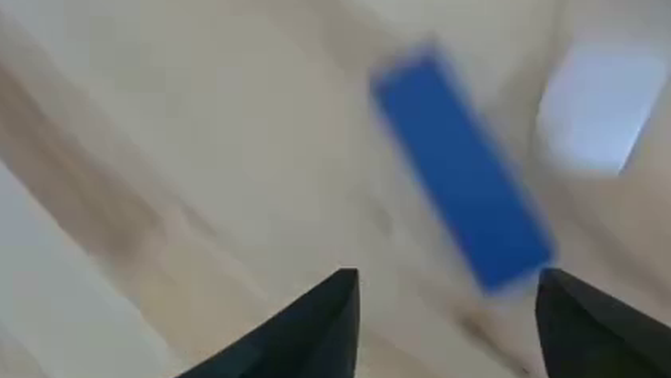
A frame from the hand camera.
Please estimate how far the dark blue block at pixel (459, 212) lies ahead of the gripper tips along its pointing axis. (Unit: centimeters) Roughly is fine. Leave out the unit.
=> 5
